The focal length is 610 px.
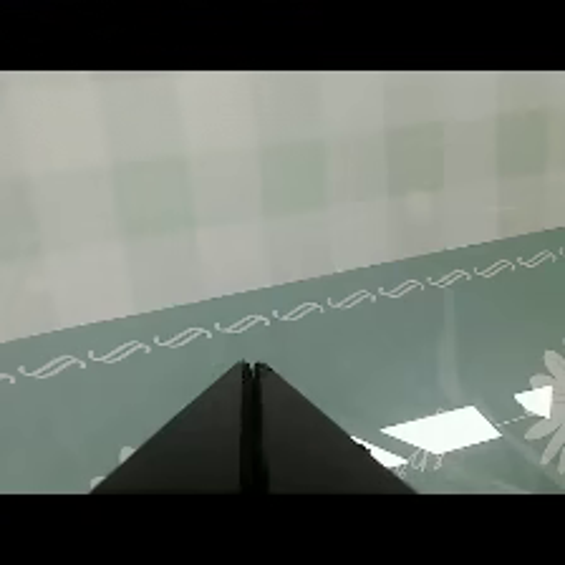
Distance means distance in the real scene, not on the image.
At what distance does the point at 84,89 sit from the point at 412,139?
0.608ft

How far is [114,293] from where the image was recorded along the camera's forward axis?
0.318 meters

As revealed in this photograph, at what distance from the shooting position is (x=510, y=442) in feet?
1.430

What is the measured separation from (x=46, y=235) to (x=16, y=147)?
1.72 inches

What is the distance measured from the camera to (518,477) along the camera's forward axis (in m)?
0.443

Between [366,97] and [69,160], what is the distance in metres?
0.165

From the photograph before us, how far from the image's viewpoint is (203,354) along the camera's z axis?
0.342 meters

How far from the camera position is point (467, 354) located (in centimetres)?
40.8

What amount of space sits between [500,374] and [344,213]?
0.562ft

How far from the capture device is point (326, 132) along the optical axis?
1.104ft

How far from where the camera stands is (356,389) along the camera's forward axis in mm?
383

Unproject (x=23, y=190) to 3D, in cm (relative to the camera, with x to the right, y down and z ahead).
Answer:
(-11.5, -4.9, 29.1)

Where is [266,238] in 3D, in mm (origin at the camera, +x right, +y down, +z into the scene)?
(2, -30, 340)

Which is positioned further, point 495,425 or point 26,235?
point 495,425

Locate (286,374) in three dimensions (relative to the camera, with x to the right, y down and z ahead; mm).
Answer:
(14, 49, 363)

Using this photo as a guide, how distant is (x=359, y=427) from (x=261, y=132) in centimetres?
19.4

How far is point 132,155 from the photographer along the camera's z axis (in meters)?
0.304

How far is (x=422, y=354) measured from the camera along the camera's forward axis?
1.296ft

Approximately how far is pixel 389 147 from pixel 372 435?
0.595 feet
